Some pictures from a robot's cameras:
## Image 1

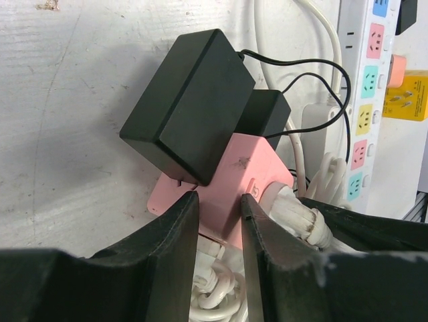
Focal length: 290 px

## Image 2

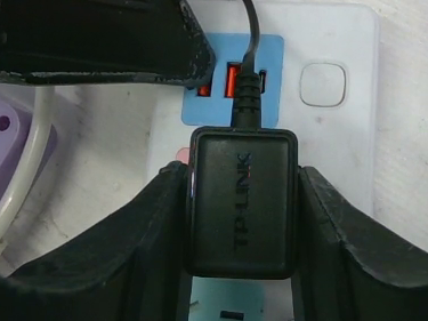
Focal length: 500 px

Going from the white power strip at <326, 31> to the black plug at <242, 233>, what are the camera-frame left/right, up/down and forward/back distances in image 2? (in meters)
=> left by 0.028, down by 0.057 and back by 0.053
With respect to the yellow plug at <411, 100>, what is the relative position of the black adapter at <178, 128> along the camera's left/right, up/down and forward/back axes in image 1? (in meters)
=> left by 0.276, down by 0.072 and back by 0.263
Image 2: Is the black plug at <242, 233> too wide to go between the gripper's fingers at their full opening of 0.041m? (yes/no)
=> No.
